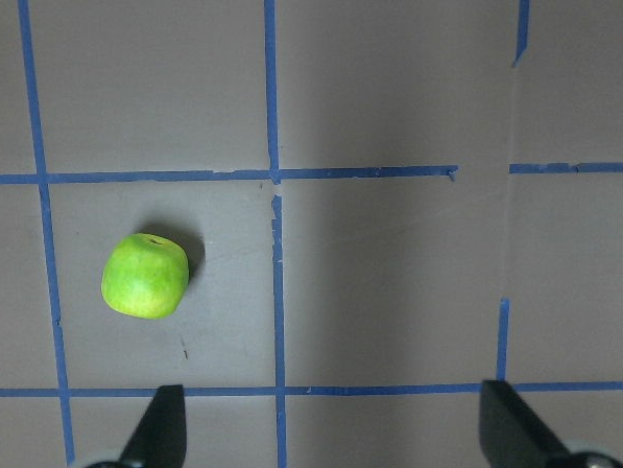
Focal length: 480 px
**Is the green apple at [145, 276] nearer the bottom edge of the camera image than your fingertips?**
No.

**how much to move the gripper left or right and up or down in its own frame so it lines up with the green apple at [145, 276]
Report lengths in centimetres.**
Move the gripper 14.7 cm left and 2.6 cm down.

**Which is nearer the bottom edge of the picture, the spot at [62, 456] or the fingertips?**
The spot at [62, 456] is closer to the bottom edge than the fingertips.

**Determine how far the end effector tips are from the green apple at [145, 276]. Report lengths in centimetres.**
I estimate 31.5 cm.

